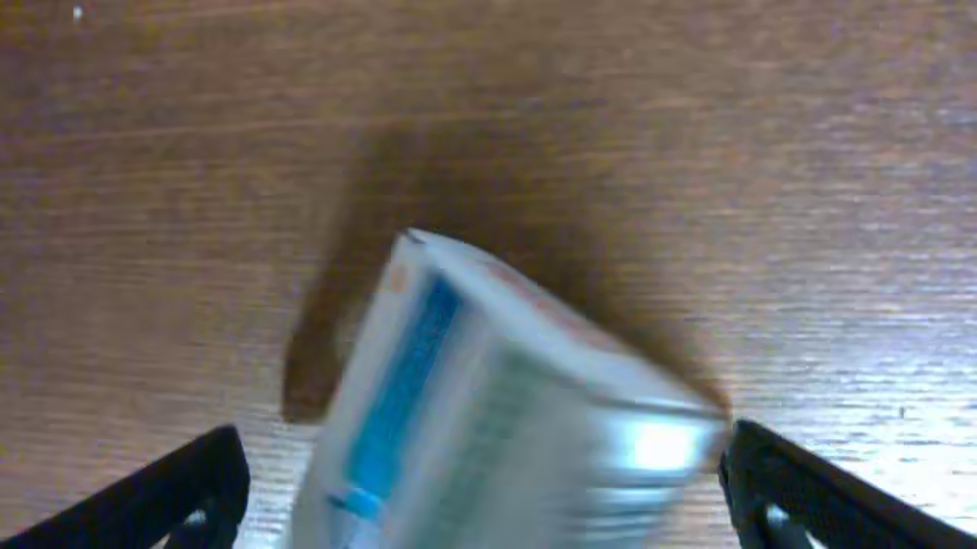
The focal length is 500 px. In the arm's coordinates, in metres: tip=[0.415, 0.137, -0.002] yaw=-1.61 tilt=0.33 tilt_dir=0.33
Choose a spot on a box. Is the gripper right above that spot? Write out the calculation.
Box: at (489, 412)
Where the gripper would land: (485, 450)
Offset right in the picture ~ 0.003 m
Offset up in the picture ~ 0.016 m
Picture right, in the arm's axes = (cos(yaw), sin(yaw)) = (cos(-1.61), sin(-1.61)) = (-0.039, -0.999)
Picture up, in the arm's axes = (-sin(yaw), cos(yaw)) = (0.999, -0.039)
Move = offset right * picture right + offset up * picture up = 0.003 * (-0.039, -0.999) + 0.016 * (0.999, -0.039) = (0.016, -0.004) m
New position = tip + move = (0.415, 0.137) + (0.016, -0.004) = (0.431, 0.133) m
Distance to move = sqrt(0.016**2 + (-0.004)**2) = 0.016 m
Lined up (within 0.02 m)? 0.016 < 0.02, so yes
